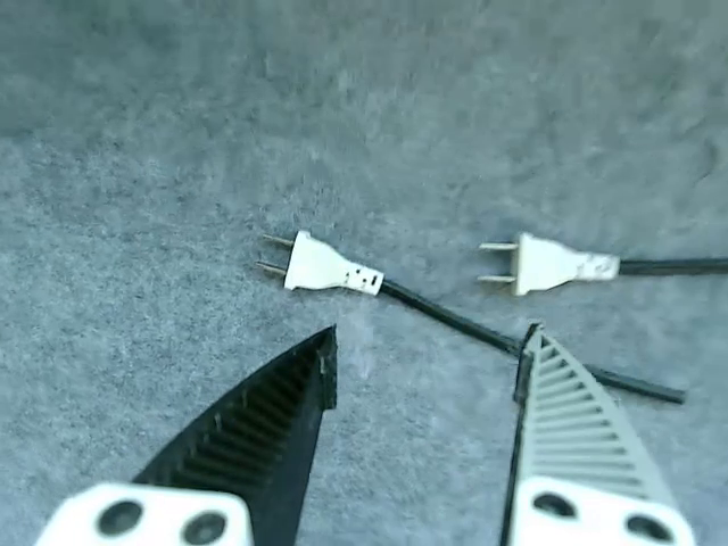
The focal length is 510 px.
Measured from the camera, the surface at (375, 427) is 23 centimeters away.
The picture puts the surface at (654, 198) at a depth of 20 centimeters.
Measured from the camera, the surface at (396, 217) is 21 centimeters away.
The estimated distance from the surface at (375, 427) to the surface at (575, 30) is 18 centimeters.
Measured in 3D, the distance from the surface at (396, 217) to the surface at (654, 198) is 10 centimeters.
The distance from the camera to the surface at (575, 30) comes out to 19 centimeters.
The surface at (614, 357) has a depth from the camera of 21 centimeters.
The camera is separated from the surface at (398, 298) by 21 centimeters.
